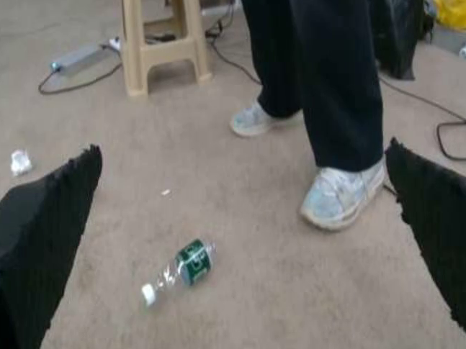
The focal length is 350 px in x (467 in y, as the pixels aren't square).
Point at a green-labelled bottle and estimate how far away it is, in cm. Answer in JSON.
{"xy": [180, 270], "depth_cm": 75.8}
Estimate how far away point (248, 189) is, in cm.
100.3
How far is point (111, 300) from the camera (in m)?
0.76
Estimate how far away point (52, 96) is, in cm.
157.6
